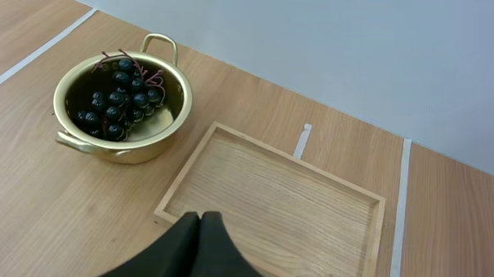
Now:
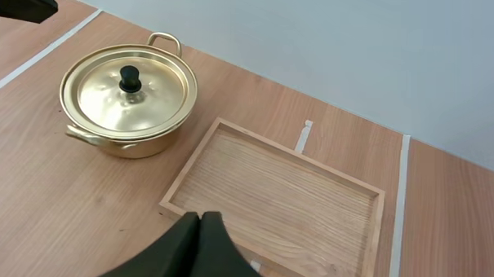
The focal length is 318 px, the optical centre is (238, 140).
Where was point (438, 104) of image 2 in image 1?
[440, 109]
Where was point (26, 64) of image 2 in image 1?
[18, 66]
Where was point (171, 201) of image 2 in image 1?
[165, 210]
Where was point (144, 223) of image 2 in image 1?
[137, 232]
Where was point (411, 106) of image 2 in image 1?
[412, 110]
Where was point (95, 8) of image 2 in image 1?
[90, 7]
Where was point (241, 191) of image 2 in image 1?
[237, 198]
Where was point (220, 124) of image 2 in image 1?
[216, 128]
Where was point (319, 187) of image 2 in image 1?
[318, 194]
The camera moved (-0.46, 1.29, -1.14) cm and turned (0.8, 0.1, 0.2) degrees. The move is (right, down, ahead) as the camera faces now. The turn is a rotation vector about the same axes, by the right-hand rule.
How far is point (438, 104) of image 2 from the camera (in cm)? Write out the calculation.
Match in image 1: (440, 109)
Lens distortion: small
Corrected for the turn = (440, 109) rotated by (-0.8, -0.1, -0.2) degrees = (439, 113)
Disparity in y = 113 − 104 = 9 px, too small to triangulate
Depth by eye ≈ 47.5 cm
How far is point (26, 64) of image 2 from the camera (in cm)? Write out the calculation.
Match in image 1: (18, 66)
Lens distortion: small
Corrected for the turn = (18, 66) rotated by (-0.8, -0.1, -0.2) degrees = (18, 71)
Disparity in x = 18 − 26 = -8 px, too small to triangulate
Depth by eye ≈ 49.8 cm
